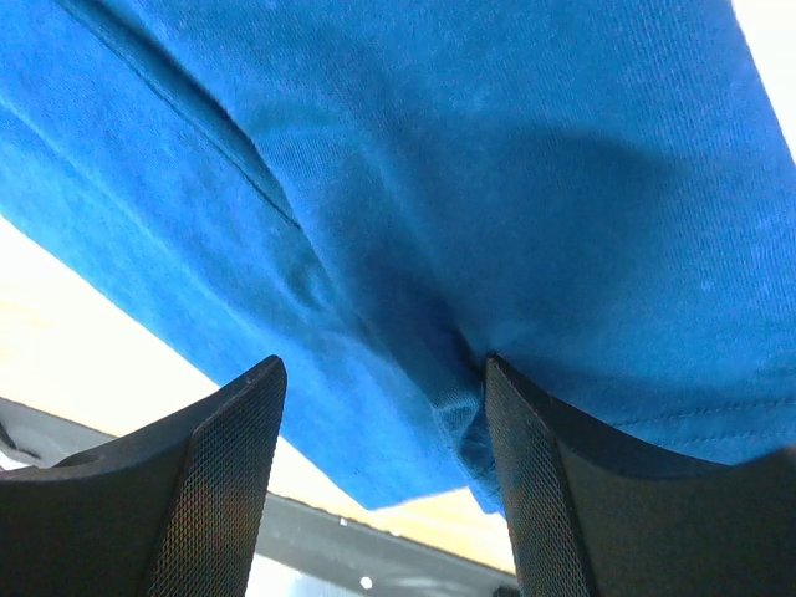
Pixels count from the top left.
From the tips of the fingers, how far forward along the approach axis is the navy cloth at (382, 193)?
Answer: Around 1.7 centimetres to go.
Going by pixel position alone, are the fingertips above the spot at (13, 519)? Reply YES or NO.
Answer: YES.
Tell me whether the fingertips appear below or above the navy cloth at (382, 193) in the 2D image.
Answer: The fingertips appear below the navy cloth at (382, 193) in the 2D image.
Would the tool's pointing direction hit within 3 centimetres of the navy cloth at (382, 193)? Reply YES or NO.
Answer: NO
